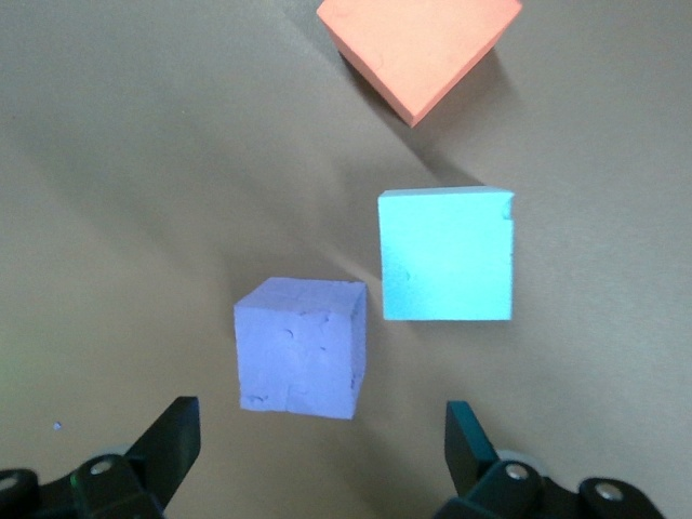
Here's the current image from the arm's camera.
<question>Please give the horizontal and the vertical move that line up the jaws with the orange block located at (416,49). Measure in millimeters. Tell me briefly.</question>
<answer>Go 38 mm to the right and 150 mm up.</answer>
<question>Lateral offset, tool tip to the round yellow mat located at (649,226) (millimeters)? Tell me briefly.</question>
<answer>I can't find the round yellow mat in this picture.</answer>
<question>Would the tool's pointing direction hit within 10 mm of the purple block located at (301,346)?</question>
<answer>No.</answer>
